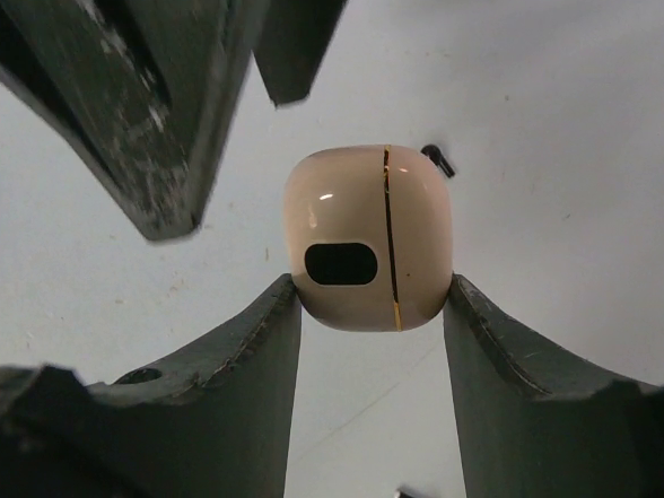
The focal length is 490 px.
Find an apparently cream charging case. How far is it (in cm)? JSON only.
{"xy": [366, 192], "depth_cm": 11.7}
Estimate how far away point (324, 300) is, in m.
0.128
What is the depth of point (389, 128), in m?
0.328
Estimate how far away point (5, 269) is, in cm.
24.5
